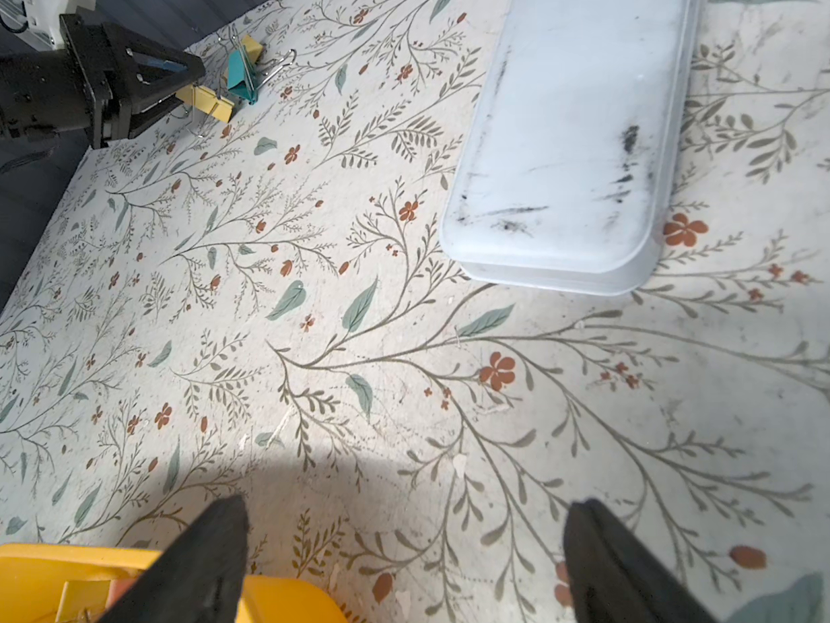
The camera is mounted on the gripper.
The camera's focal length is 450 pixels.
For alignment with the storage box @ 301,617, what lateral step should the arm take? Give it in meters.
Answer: 0.038 meters to the left
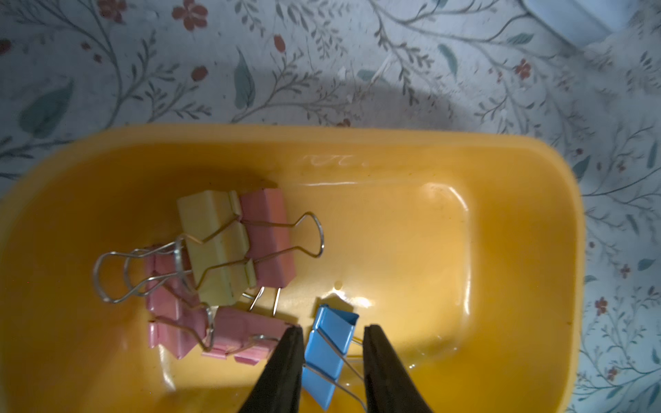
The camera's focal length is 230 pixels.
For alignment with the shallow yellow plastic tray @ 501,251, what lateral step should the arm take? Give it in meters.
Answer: 0.120 meters to the right
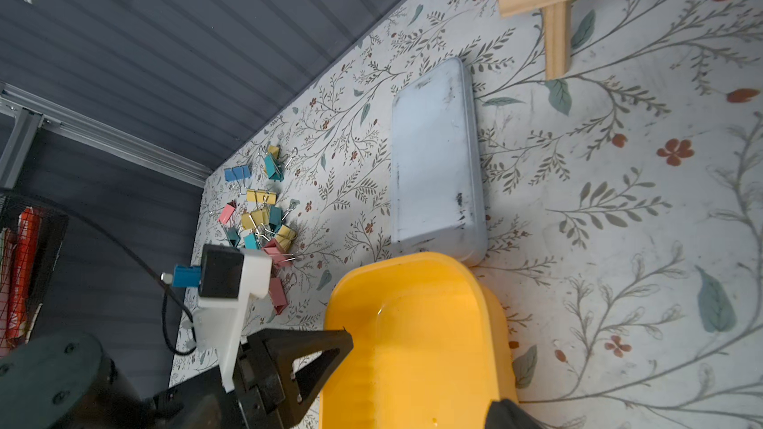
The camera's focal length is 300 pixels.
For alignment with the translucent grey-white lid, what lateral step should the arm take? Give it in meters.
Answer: 0.073 meters to the right
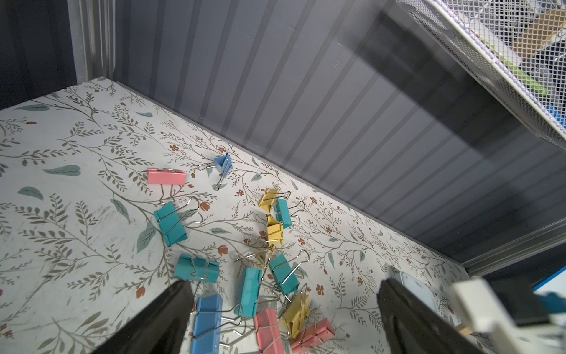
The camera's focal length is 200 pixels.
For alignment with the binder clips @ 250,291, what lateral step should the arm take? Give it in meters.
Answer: 0.042 meters to the left
